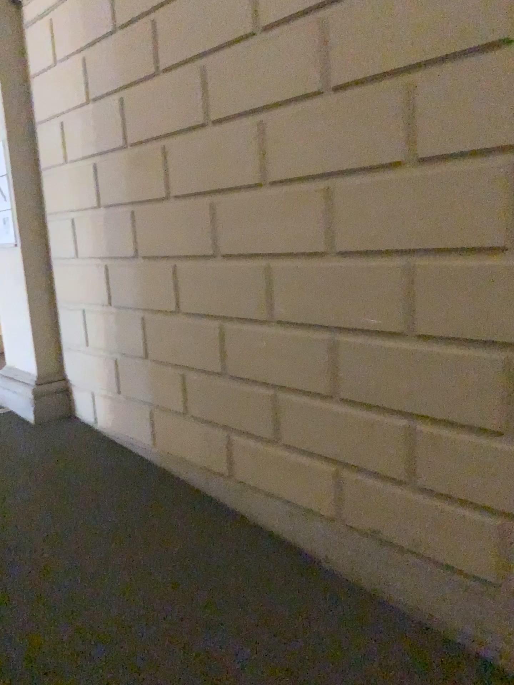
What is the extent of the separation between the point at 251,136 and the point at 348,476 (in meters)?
1.43

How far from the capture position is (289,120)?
218 cm

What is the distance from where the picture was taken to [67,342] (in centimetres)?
391

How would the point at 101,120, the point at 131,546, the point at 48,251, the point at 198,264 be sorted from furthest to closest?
the point at 48,251 → the point at 101,120 → the point at 198,264 → the point at 131,546

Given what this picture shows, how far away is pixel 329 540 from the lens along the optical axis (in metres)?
2.37

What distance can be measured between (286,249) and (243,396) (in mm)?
743

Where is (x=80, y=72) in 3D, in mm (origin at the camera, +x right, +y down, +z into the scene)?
(-997, -1493, 3227)

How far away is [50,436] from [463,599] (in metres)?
2.64

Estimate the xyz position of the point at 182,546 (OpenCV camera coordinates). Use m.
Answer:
(-0.32, 0.92, 2.48)

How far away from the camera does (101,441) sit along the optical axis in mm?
3557

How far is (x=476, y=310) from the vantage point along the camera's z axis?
1752mm

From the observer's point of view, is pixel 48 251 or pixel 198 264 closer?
pixel 198 264

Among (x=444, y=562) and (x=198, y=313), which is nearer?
(x=444, y=562)

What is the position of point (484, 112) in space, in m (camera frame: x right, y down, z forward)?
(0.66, -0.64, 1.64)

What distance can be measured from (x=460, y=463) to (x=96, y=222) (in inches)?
96.3

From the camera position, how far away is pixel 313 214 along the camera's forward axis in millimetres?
2166

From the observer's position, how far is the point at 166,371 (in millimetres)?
3080

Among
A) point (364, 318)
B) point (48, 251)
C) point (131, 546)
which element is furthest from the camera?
point (48, 251)

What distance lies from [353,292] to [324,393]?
446 mm

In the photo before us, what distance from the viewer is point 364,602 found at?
7.06 ft

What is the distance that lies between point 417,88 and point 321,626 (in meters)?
1.85

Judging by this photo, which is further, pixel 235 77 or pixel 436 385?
pixel 235 77

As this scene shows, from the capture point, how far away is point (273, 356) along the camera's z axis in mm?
2457
